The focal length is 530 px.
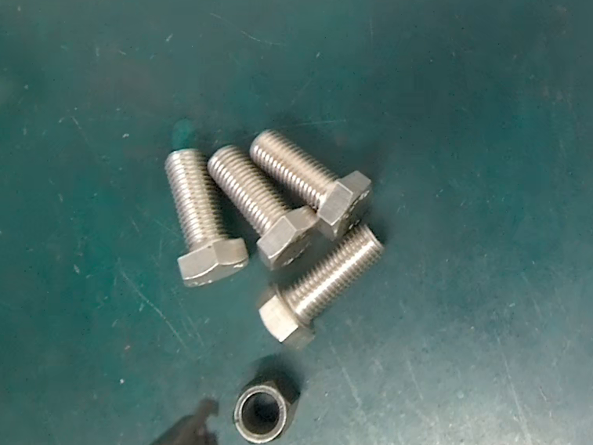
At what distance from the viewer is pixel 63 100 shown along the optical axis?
277 millimetres

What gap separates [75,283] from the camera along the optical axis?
0.900 feet

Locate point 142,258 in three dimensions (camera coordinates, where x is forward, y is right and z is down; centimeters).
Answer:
(26.5, -6.0, 1.2)

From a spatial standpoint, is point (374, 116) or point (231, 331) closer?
point (374, 116)

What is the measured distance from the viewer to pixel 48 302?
278 mm

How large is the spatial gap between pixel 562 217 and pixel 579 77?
0.192ft

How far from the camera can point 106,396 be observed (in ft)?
0.884

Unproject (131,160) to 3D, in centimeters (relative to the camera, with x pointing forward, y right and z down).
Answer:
(26.7, -6.7, -2.8)

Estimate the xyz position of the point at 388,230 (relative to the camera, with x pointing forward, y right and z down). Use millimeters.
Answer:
(231, 41, 3)

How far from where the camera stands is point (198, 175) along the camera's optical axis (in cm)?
24.3

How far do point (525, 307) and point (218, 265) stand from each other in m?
0.125

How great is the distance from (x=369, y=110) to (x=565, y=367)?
132 millimetres

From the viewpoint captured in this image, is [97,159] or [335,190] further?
[97,159]

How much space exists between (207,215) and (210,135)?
37 millimetres

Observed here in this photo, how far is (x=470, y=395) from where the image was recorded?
8.66 inches

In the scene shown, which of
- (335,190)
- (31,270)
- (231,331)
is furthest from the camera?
(31,270)

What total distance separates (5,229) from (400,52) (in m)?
0.186

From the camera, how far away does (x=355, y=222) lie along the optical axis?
0.765 feet

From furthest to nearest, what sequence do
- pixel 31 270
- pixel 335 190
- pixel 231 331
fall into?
pixel 31 270
pixel 231 331
pixel 335 190

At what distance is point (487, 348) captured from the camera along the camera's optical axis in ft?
0.713

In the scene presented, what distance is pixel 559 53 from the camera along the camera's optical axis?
20.4 cm
